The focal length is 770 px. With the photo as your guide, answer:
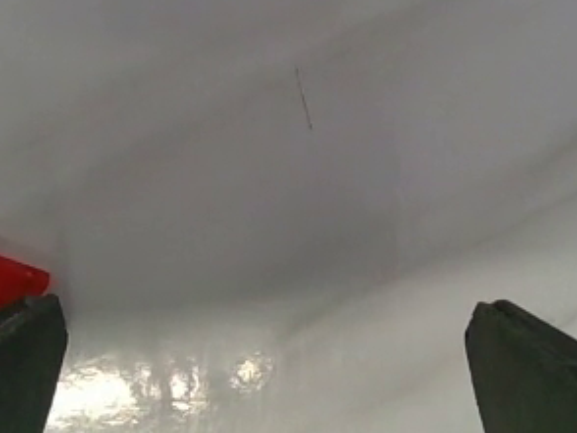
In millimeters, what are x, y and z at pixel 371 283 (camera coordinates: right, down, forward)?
(18, 14, 167)

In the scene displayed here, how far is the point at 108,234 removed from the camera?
0.490 feet

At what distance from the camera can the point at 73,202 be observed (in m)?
0.15

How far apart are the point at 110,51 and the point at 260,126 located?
3.1 centimetres

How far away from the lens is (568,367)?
0.11 meters

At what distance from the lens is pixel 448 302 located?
17.4 centimetres

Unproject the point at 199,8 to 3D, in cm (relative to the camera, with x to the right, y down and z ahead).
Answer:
(-1.6, -3.8, 14.2)

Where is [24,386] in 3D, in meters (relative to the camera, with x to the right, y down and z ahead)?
(-0.044, 0.028, 0.127)

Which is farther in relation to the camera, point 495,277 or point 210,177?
point 495,277

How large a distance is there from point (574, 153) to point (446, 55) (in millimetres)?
39

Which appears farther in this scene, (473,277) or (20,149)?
(473,277)

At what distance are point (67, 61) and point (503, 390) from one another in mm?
96

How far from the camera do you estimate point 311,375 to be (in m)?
0.17

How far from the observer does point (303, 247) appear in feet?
0.53

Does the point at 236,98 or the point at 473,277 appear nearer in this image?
the point at 236,98

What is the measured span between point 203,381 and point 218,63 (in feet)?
0.22

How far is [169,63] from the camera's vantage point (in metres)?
0.14

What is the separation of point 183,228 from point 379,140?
44mm

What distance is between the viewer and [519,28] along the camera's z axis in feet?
0.52

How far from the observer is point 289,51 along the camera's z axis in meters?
0.15
